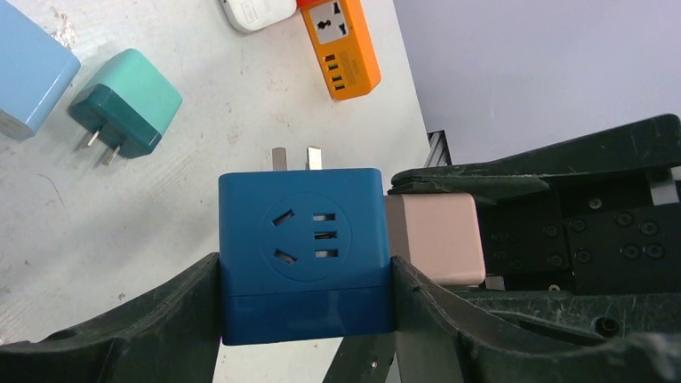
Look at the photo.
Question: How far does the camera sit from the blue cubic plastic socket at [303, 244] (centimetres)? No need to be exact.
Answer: around 13cm

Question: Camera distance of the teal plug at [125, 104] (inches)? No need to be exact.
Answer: around 8in

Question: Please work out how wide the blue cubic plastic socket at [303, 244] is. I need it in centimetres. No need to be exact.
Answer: around 6cm

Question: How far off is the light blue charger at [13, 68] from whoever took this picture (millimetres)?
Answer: around 158mm

